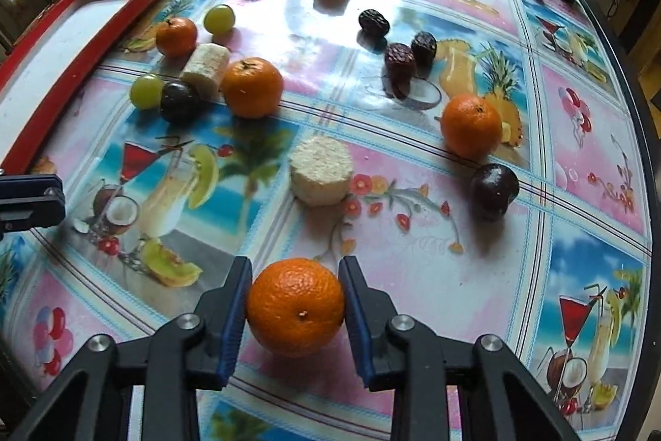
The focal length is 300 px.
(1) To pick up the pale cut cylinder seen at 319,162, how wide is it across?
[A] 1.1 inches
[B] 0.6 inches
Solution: A
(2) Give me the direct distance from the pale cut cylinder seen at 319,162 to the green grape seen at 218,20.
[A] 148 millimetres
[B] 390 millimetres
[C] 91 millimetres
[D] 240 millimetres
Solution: A
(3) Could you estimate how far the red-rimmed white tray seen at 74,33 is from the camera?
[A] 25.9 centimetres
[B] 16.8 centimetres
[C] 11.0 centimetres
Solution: A
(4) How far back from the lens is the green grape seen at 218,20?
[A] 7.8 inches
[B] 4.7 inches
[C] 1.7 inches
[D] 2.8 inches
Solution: A
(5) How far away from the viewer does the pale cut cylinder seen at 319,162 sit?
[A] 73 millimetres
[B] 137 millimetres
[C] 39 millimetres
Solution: B
